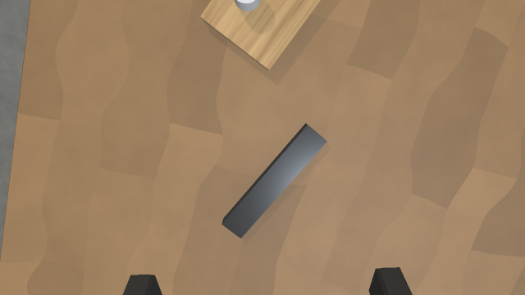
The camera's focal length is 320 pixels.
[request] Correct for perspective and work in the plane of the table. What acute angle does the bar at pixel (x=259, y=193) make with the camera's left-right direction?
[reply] About 50 deg.
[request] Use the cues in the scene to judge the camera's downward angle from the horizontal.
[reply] About 78 deg.
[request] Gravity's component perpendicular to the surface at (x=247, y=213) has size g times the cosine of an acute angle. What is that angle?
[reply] About 0 deg.
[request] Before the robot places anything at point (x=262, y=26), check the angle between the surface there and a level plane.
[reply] About 0 deg.
